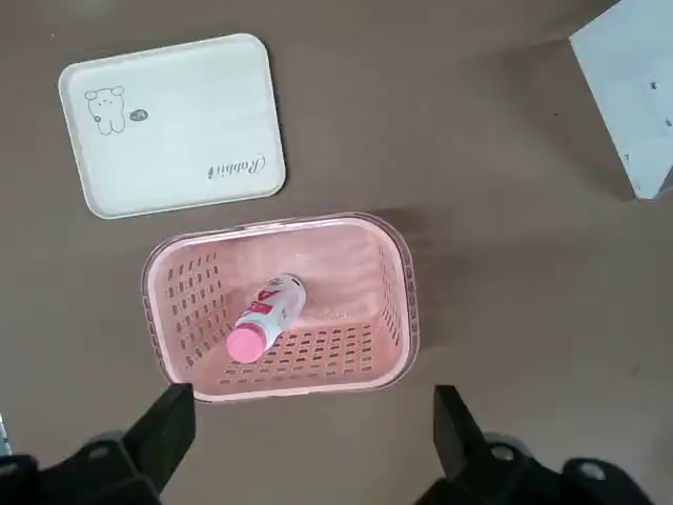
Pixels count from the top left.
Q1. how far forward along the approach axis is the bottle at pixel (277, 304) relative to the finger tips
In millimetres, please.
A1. 326

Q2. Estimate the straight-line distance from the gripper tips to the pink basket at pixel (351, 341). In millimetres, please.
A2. 409

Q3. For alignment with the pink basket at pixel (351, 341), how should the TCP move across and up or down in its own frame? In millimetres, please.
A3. right 20; down 114

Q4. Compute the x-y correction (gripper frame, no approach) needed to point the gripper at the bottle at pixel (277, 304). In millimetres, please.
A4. left 70; down 46

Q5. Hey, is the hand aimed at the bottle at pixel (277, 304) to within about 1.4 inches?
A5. No.

